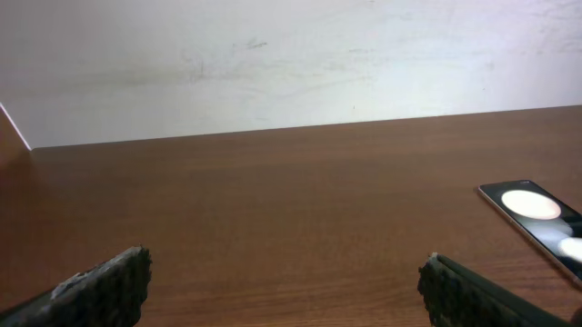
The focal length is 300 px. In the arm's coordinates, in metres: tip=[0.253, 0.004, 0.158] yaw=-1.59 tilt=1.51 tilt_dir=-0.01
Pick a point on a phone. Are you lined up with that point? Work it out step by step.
Phone: at (548, 222)
Spot straight below the gripper: below the picture
Error right in the picture ≈ 0.268 m
Error up in the picture ≈ 0.184 m
Picture right, in the arm's axes = (cos(yaw), sin(yaw)) = (cos(-1.59), sin(-1.59)) = (-0.019, -1.000)
Picture up, in the arm's axes = (-sin(yaw), cos(yaw)) = (1.000, -0.019)
Move = error right × picture right + error up × picture up = 0.268 × (-0.019, -1.000) + 0.184 × (1.000, -0.019) = (0.179, -0.271) m
Goal = tip + move = (0.253, 0.004) + (0.179, -0.271) = (0.432, -0.267) m
Length of the move = √(0.179² + (-0.271)²) = 0.325 m
Lined up (within 0.02 m)? 0.325 ≥ 0.02, so no
